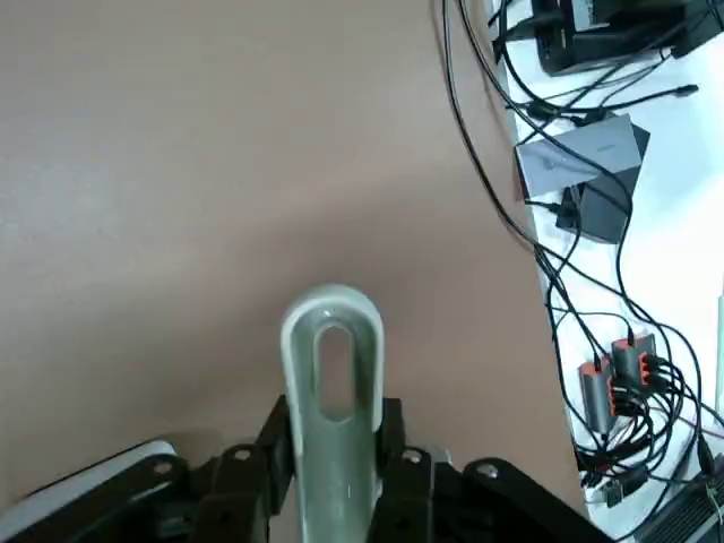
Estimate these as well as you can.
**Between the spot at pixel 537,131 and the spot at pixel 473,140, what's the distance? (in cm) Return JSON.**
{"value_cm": 7.8}

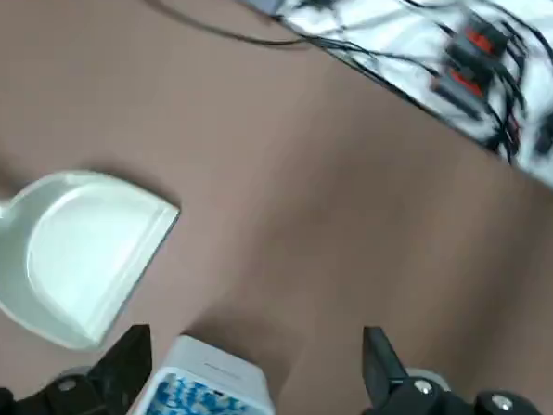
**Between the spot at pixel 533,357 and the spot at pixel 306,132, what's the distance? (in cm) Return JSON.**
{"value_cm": 52.7}

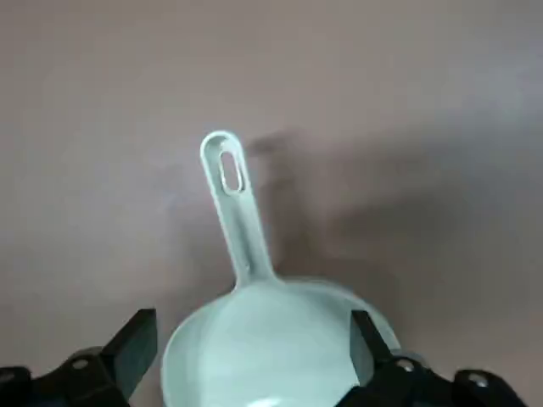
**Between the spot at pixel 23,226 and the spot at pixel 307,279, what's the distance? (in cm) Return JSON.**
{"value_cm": 28.8}

